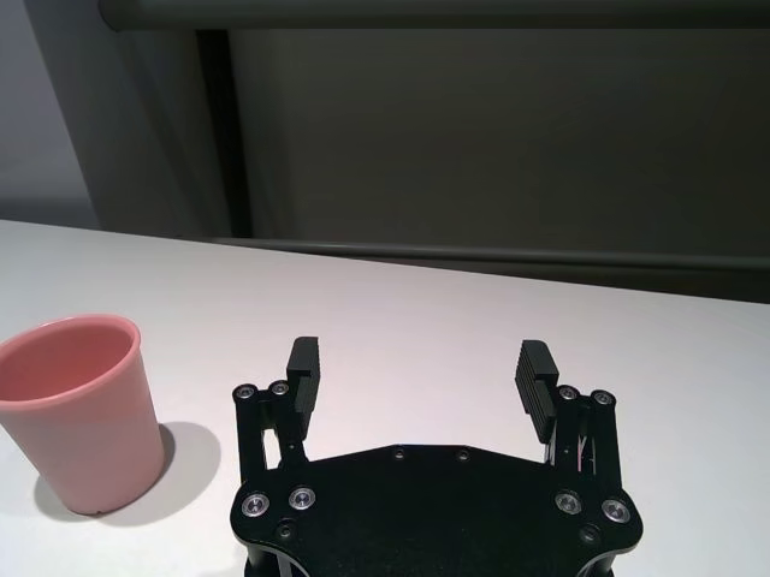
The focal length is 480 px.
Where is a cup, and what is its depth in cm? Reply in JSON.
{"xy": [82, 409], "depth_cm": 20.4}
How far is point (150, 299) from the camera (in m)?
0.42
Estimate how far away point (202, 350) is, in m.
0.36
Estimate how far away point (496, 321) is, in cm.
39.0
